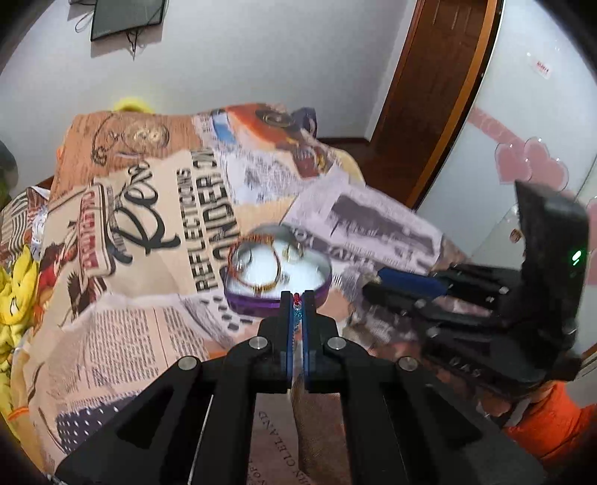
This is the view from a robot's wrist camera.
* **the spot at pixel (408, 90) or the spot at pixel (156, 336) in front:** spot at pixel (156, 336)
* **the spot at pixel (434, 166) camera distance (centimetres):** 104
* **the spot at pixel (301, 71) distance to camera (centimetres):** 128
